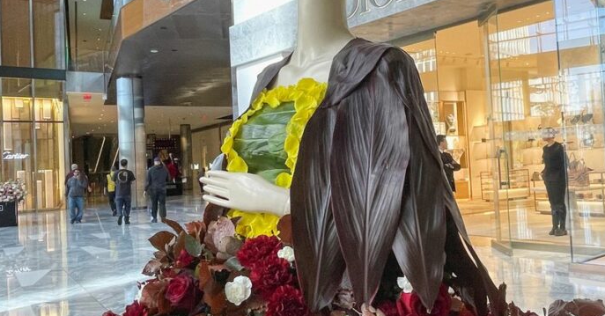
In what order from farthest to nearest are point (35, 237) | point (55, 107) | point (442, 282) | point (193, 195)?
point (193, 195)
point (55, 107)
point (35, 237)
point (442, 282)

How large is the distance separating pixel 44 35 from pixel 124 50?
7.04 m

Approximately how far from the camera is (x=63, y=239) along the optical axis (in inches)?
412

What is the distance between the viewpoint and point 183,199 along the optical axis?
23.2 metres

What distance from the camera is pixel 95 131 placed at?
33.7 metres

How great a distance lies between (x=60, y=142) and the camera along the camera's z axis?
20.7m

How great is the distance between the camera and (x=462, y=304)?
1.10 metres

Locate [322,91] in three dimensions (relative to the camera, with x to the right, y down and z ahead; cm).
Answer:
(5, -15, 130)

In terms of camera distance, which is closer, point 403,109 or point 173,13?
point 403,109

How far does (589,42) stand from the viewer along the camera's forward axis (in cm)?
618

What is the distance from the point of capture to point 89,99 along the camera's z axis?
21960mm

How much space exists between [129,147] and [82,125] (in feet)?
43.1

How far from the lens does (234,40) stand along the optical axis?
9.97 metres

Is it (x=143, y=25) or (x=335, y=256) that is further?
(x=143, y=25)

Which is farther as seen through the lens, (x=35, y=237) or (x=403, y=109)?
(x=35, y=237)

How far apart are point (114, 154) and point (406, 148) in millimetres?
34873

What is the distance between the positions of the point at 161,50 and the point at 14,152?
815 cm

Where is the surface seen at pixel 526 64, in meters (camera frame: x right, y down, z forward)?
(2.89, -1.21, 7.26)

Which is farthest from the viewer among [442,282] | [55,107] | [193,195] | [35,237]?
[193,195]

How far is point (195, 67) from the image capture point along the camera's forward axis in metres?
17.3

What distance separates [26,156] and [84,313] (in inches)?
671

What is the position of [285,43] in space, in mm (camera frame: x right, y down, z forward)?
(-258, -1780, 8843)

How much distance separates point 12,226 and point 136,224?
3.52 meters
